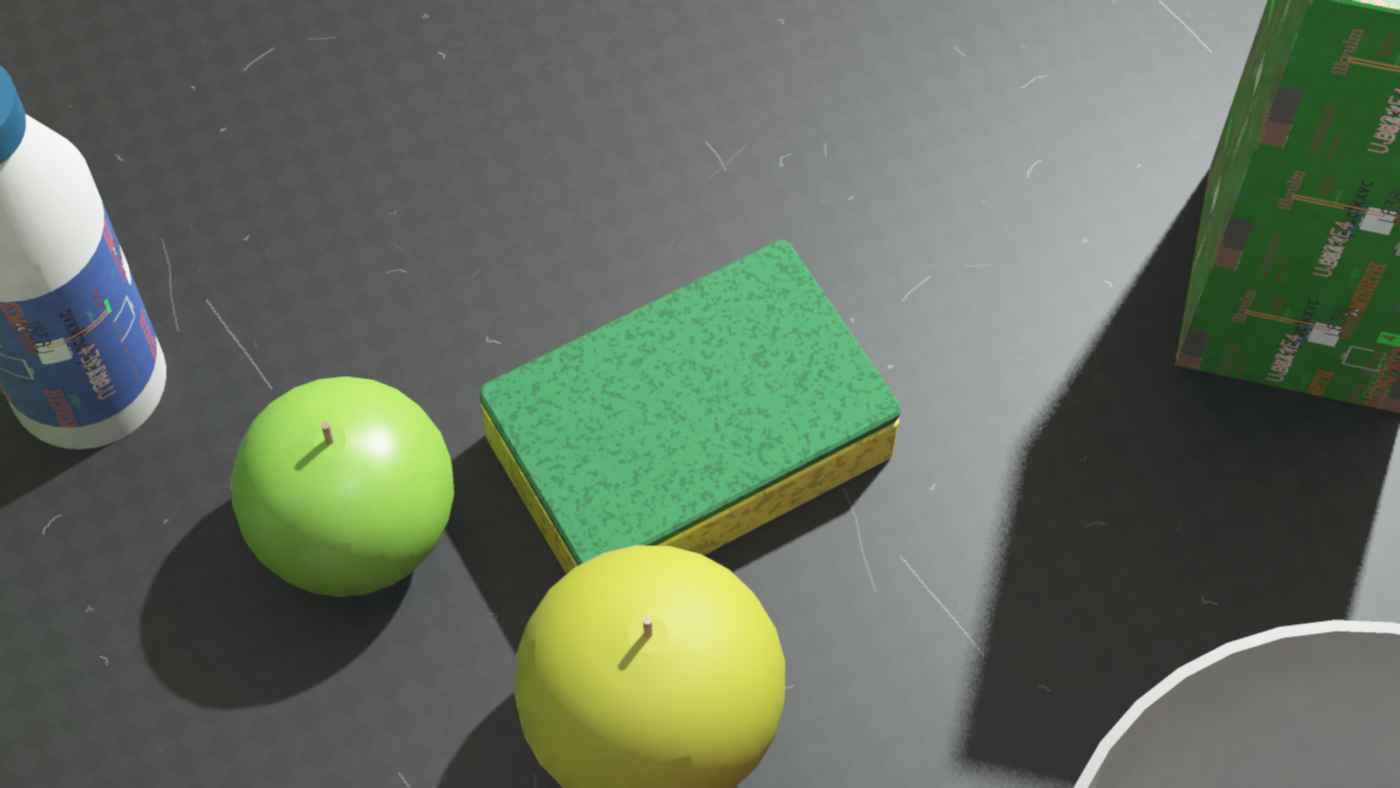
For this photo, is pixel [749, 240] or pixel [1366, 248] closer to the camera? Answer: Pixel [1366, 248]
Please verify whether the lens is less than 900 millimeters from pixel [604, 690]. Yes or no? Answer: Yes
Could you estimate how far the sponge @ [692, 414] is from the camera? Answer: ~733 millimeters
What depth does the camera see pixel [587, 533] at? Answer: ~714 millimeters
How far away from the viewer does pixel [121, 218] sit? Answer: ~802 millimeters
how far between the sponge @ [692, 414] and pixel [587, 533] Answer: ~50 millimeters
How far away from the viewer does pixel [1344, 271] sit? Answer: ~707 millimeters
Report the depth value at pixel [486, 765]. Answer: ~715 millimeters
